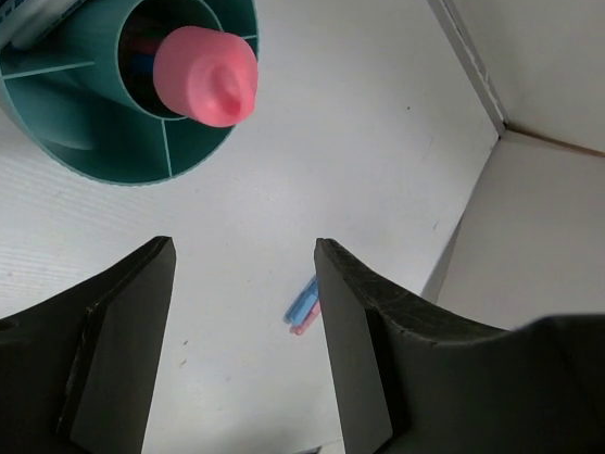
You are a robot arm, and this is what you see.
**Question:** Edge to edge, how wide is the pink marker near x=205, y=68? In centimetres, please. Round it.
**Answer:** 5

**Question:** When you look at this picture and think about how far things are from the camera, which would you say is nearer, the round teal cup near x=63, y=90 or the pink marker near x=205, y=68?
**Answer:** pink marker

